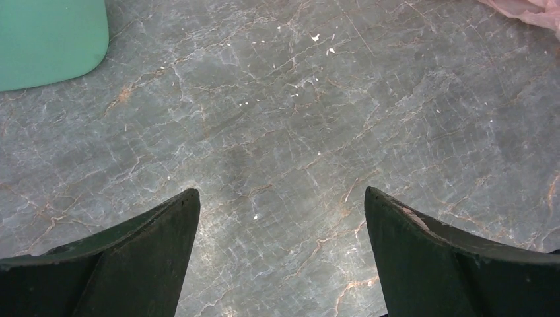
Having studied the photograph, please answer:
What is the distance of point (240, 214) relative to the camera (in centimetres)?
32.8

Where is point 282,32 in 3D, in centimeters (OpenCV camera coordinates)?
(-0.2, -15.3, 34.4)

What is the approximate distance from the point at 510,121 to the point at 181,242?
44.6cm

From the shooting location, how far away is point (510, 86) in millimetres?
387

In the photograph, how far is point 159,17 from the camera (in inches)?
12.75

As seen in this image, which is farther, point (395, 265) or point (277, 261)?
point (277, 261)

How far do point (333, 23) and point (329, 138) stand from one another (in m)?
0.144

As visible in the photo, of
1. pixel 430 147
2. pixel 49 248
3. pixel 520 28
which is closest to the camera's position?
pixel 49 248

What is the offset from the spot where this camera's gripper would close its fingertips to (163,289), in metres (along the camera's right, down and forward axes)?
(-0.043, 0.029, -0.045)

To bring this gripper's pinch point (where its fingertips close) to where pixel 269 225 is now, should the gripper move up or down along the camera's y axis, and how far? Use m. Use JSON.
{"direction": "down", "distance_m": 0.058}

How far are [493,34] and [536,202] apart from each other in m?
0.237

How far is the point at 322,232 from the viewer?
34.1 centimetres

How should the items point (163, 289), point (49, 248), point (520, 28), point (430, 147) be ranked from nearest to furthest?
point (163, 289)
point (49, 248)
point (430, 147)
point (520, 28)

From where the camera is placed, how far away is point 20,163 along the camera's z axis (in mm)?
297

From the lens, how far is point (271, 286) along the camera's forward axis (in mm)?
330

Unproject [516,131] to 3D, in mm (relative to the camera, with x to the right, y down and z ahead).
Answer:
(316, -39, 385)

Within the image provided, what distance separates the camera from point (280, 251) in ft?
1.091

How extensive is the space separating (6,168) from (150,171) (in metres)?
0.143

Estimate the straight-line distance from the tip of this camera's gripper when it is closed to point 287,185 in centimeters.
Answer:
18.8

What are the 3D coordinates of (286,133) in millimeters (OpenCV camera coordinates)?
(2, -31, 339)

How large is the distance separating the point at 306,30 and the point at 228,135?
0.160 m

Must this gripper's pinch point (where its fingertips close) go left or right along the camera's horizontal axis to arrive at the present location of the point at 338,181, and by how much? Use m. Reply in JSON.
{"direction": "right", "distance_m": 0.067}

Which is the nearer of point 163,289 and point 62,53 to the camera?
point 163,289

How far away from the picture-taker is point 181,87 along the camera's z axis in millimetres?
324

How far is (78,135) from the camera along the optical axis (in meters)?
0.307

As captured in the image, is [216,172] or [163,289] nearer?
[163,289]

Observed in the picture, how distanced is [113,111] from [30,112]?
0.083m
